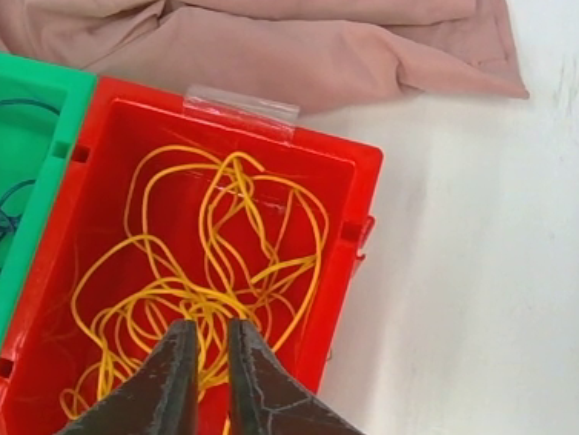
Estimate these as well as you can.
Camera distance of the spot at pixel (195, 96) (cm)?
Approximately 26.8 centimeters.
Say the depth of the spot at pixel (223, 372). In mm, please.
About 281 millimeters from the camera.
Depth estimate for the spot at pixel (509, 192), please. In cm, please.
Its depth is about 33.4 centimeters.
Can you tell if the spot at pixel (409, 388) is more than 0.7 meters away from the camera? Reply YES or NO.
NO
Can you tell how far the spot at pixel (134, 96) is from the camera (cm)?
Its depth is about 26.7 centimeters.
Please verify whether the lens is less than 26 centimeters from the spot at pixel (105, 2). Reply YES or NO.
NO
